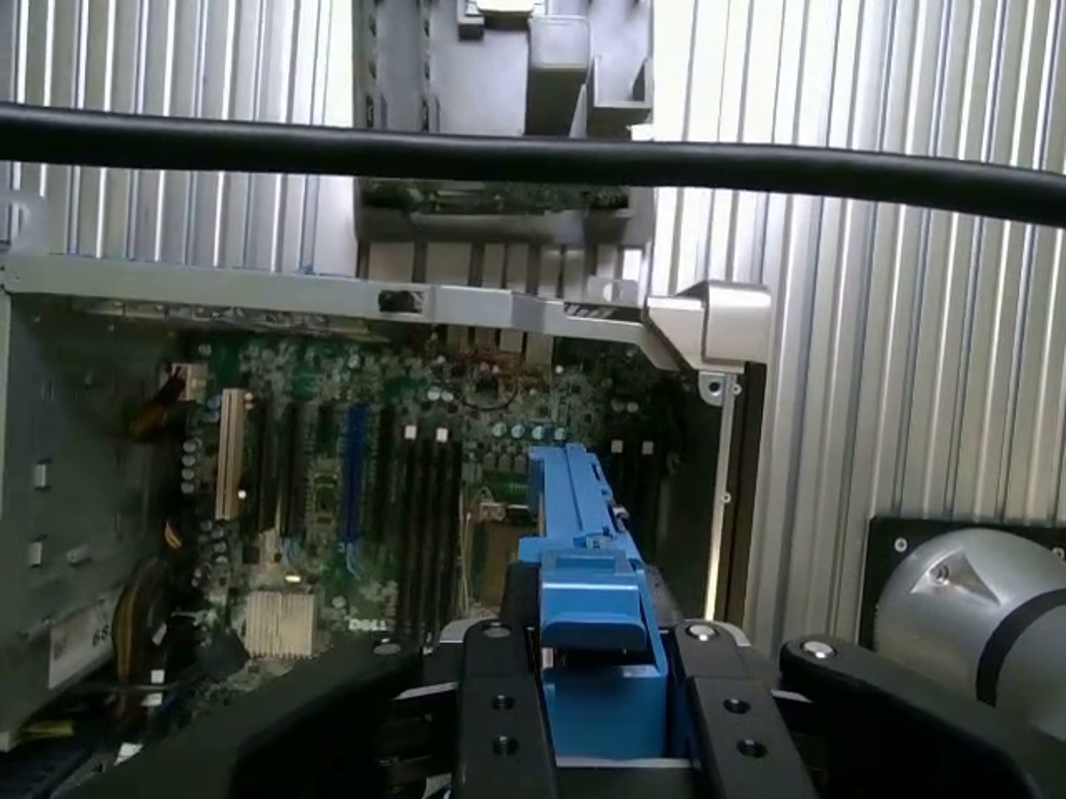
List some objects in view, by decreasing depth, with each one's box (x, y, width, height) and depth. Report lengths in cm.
- green computer motherboard: [182, 333, 509, 338]; 44.8 cm
- gray plastic computer part: [353, 0, 300, 246]; 31.4 cm

